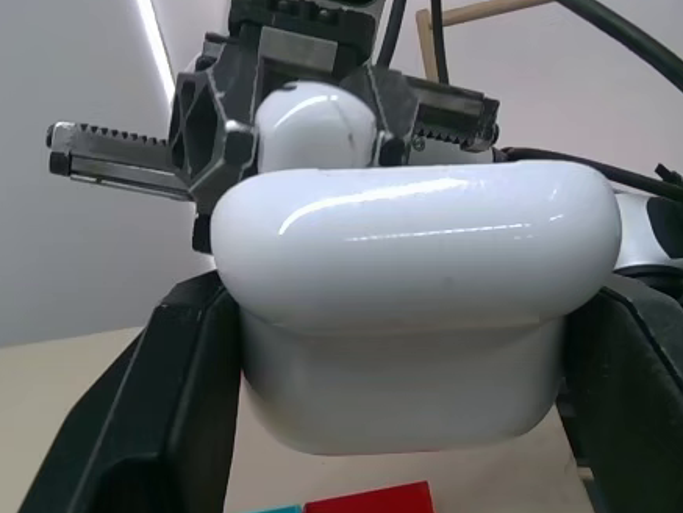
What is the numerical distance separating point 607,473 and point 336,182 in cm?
4.9

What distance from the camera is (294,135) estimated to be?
10.2cm

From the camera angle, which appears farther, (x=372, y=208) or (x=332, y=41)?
(x=332, y=41)

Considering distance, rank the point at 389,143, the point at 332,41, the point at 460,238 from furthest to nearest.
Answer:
the point at 332,41 → the point at 389,143 → the point at 460,238

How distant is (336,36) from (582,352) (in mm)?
107

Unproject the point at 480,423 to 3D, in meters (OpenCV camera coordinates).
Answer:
(0.021, 0.025, 0.091)

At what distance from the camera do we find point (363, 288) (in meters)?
0.07

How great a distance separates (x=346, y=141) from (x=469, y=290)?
39mm

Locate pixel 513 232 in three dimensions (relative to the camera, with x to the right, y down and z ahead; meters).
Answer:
(0.020, -0.003, 0.072)

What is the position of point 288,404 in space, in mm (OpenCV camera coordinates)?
(-8, 22, 90)

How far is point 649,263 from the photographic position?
297mm

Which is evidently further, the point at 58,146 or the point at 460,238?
the point at 58,146

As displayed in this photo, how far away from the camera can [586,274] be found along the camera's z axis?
0.07 m

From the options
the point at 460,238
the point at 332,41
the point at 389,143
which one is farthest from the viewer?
the point at 332,41

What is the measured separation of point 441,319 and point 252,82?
0.08 metres

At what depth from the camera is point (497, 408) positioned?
3.55 inches

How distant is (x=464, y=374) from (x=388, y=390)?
11 millimetres

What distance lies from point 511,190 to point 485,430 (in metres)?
0.04

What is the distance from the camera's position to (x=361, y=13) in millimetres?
162

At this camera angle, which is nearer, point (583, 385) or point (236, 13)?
point (583, 385)

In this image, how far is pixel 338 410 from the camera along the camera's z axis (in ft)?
0.30

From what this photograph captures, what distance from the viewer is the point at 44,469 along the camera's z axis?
0.06 m

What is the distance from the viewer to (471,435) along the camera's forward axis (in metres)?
0.09
